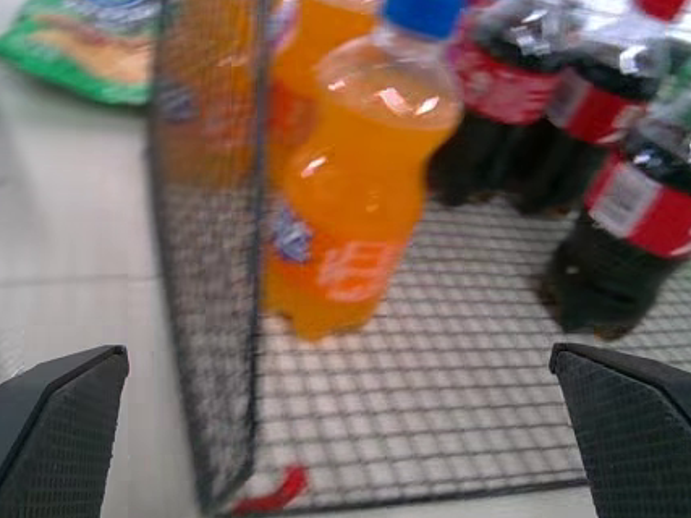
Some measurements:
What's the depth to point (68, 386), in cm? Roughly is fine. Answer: approximately 8cm
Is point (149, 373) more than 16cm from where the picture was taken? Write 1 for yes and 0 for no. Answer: 1
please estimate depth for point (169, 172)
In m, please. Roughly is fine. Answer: approximately 0.33m
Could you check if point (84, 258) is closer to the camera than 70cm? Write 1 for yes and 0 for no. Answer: 1
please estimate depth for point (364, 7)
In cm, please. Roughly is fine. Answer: approximately 31cm
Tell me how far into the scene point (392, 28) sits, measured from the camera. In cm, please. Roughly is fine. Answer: approximately 23cm
